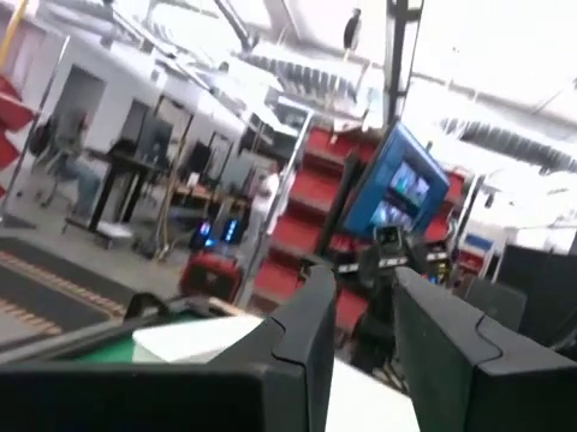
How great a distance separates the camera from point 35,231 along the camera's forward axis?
3.92m

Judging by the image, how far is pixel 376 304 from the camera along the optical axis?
2.306 feet

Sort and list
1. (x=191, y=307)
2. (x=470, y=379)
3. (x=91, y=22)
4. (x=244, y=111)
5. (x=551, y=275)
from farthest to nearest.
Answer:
(x=244, y=111)
(x=91, y=22)
(x=551, y=275)
(x=191, y=307)
(x=470, y=379)

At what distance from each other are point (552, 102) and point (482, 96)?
0.68 meters

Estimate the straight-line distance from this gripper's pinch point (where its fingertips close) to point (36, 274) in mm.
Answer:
3401

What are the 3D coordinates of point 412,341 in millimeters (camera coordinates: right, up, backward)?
(29, -29, -87)

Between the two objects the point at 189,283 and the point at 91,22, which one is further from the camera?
the point at 91,22

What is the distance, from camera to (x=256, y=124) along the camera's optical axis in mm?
4952

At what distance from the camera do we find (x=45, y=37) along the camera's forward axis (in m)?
3.36

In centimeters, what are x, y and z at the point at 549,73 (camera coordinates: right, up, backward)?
(248.2, 135.8, -345.1)

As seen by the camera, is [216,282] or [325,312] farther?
[216,282]

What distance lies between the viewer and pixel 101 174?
4348 mm

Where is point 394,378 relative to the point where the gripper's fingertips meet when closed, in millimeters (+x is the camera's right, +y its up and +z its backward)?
(188, -300, -635)

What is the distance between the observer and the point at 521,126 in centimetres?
396.1

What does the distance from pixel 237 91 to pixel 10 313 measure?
345.6 centimetres

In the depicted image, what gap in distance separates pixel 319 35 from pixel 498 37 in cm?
176.4

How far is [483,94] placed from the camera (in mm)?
3879

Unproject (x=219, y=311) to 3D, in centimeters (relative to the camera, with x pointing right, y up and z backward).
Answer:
(-14.3, -20.1, -83.5)

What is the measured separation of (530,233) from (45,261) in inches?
192.95

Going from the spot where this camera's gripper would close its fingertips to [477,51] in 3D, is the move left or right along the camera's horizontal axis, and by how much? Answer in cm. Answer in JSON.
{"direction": "right", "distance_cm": 179.2}

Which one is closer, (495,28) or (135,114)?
(495,28)

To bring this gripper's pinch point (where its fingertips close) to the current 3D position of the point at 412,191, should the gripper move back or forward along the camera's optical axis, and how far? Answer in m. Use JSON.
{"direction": "forward", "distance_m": 1.457}

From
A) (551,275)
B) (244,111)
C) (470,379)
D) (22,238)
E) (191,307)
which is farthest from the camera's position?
(244,111)

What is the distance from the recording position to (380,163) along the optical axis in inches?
55.05

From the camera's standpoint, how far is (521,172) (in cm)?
432.8

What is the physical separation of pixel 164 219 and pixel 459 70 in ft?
11.77

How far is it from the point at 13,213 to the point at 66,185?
527 millimetres
